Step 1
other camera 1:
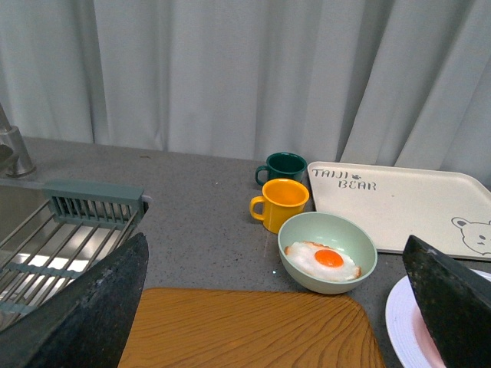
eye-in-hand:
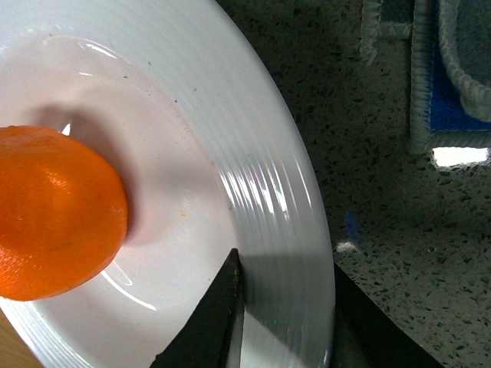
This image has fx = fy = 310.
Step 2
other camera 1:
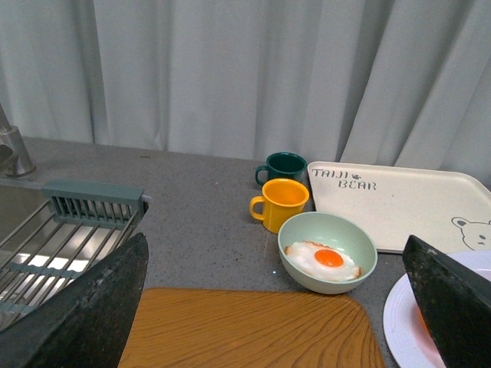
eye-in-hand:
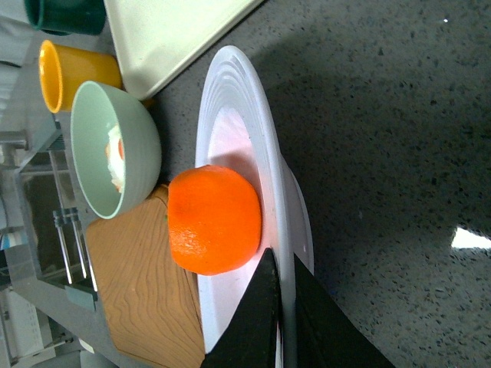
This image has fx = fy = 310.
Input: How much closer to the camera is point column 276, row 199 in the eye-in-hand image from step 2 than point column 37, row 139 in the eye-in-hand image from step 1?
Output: 0.037 meters.
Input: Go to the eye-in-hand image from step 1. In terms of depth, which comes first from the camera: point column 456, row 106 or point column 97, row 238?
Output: Point column 456, row 106.
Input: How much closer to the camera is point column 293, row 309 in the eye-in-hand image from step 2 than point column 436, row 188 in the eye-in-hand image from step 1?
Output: 0.031 meters.
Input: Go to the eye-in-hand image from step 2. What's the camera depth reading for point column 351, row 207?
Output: 0.177 meters.
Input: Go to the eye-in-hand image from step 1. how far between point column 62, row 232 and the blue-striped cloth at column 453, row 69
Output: 0.133 meters.
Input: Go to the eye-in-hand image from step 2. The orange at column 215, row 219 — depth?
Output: 0.153 meters.
